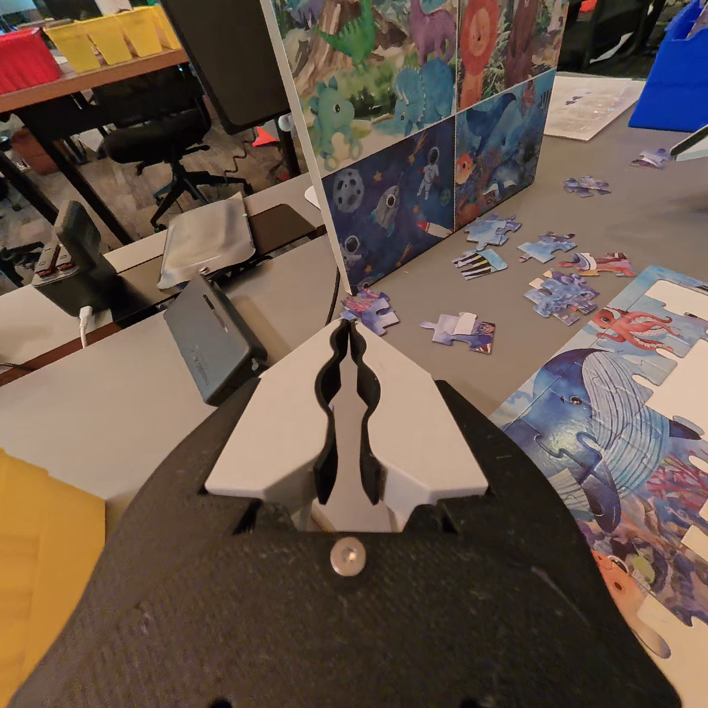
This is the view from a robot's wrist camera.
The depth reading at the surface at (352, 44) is 19.3 cm.
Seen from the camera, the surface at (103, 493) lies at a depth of 21.1 cm.
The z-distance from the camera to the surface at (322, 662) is 4.0 cm.
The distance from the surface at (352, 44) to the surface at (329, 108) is 3.8 cm.
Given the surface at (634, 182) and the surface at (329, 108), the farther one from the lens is the surface at (634, 182).
